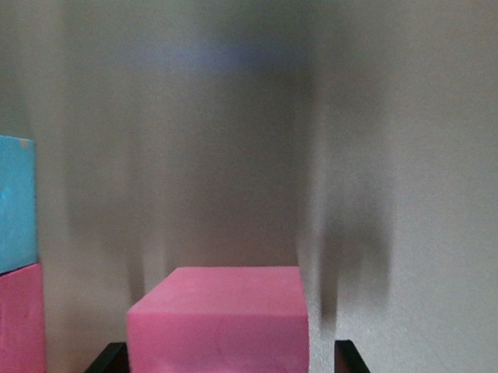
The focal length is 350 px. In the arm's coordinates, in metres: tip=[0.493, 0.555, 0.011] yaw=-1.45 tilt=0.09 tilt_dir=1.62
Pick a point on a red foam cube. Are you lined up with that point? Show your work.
Red foam cube: pixel (1, 334)
Spot straight below the gripper: (232, 345)
Offset right in the picture: about -0.100 m
Offset up in the picture: about 0.011 m
Picture right, in the arm's axes = (cos(yaw), sin(yaw)) = (cos(-1.45), sin(-1.45)) = (0.121, -0.993)
Picture up, in the arm's axes = (-sin(yaw), cos(yaw)) = (0.993, 0.121)
Move = offset right * picture right + offset up * picture up = -0.100 * (0.121, -0.993) + 0.011 * (0.993, 0.121) = (-0.001, 0.101) m
Goal = tip + move = (0.493, 0.555) + (-0.001, 0.101) = (0.492, 0.656) m
Distance to move = sqrt((-0.001)^2 + 0.101^2) = 0.101 m
Lined up (within 0.02 m)? 0.101 >= 0.02, so no
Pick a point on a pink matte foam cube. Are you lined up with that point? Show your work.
Pink matte foam cube: pixel (221, 349)
Spot straight below the gripper: (232, 345)
Offset right in the picture: about 0.005 m, after correcting for the viewing angle (in raw pixels, the point is left of the landing spot)
Offset up in the picture: about 0.025 m
Picture right, in the arm's axes = (cos(yaw), sin(yaw)) = (cos(-1.45), sin(-1.45)) = (0.121, -0.993)
Picture up, in the arm's axes = (-sin(yaw), cos(yaw)) = (0.993, 0.121)
Move = offset right * picture right + offset up * picture up = 0.005 * (0.121, -0.993) + 0.025 * (0.993, 0.121) = (0.025, -0.002) m
Goal = tip + move = (0.493, 0.555) + (0.025, -0.002) = (0.518, 0.553) m
Distance to move = sqrt(0.025^2 + (-0.002)^2) = 0.025 m
Lined up (within 0.02 m)? 0.025 >= 0.02, so no
